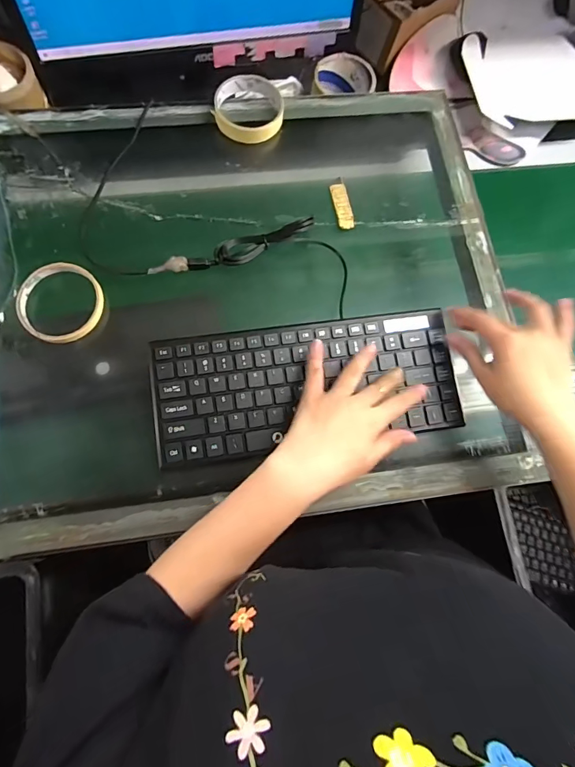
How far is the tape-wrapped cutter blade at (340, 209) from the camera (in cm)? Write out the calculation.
Edge pixels: (336, 183), (348, 230)
Real size ≈ 5.8 cm
Size in the image = √((348 − 336)² + (230 − 183)²) = 49 px
Focal length ≈ 400 px
Depth = focal length × real size ÷ size in the image = 400 × 5.8 ÷ 49 = 47.3 cm
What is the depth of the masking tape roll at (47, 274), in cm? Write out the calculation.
Edge pixels: (14, 303), (105, 303)
Real size ≈ 9.4 cm
Size in the image = 105 − 14 = 91 px
Depth = focal length × real size ÷ size in the image = 400 × 9.4 ÷ 91 = 41.3 cm
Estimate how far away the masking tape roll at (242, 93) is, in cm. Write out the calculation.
Edge pixels: (212, 110), (284, 110)
Real size ≈ 8.7 cm
Size in the image = 284 − 212 = 72 px
Depth = focal length × real size ÷ size in the image = 400 × 8.7 ÷ 72 = 48.3 cm
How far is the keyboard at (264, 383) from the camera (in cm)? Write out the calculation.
Edge pixels: (153, 406), (453, 368)
Real size ≈ 29.8 cm
Size in the image = √((453 − 153)² + (406 − 368)²) = 302 px
Depth = focal length × real size ÷ size in the image = 400 × 29.8 ÷ 302 = 39.5 cm
